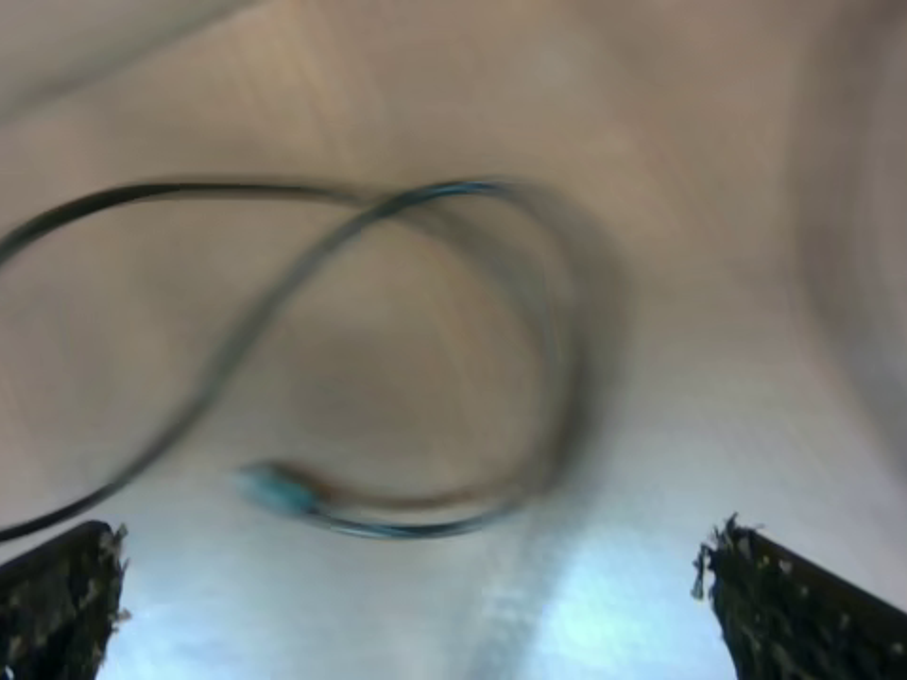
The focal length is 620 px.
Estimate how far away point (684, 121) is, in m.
0.25
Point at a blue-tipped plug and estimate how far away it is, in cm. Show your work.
Pixel: (276, 490)
Edges: (240, 470), (316, 508)
Size in pixels = √((316 - 240)² + (508 - 470)²) = 85 px
Real size ≈ 3.5 cm
Depth = focal length × real size / size in pixels = 620 × 3.5 / 85 = 25.5 cm
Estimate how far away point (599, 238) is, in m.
0.25
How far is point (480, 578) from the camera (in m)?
0.24
